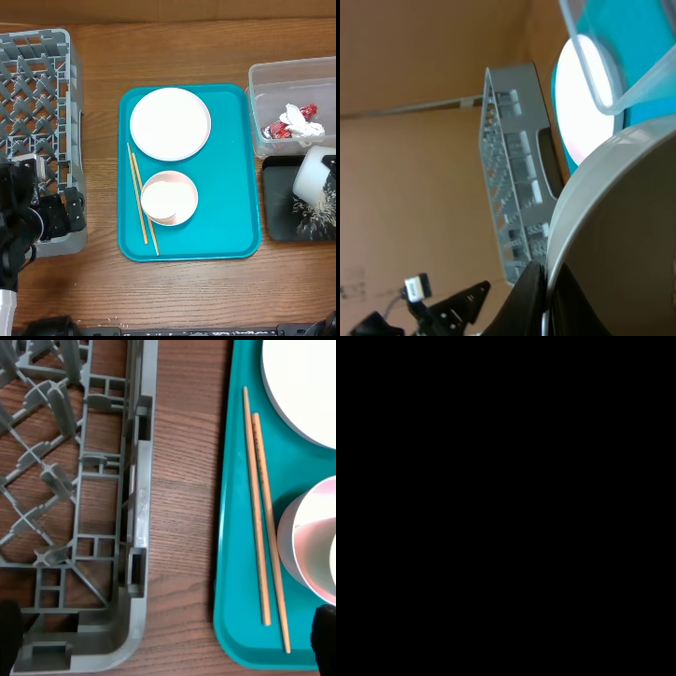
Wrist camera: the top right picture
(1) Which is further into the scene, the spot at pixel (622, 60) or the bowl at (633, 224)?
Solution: spot at pixel (622, 60)
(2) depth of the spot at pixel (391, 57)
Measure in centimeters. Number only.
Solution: 73.6
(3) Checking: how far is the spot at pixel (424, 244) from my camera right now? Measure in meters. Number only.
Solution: 0.996
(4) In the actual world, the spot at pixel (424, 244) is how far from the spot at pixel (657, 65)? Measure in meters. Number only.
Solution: 0.962
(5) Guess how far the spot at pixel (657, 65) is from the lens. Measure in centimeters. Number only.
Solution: 14.3
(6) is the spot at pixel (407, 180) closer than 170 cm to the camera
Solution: yes
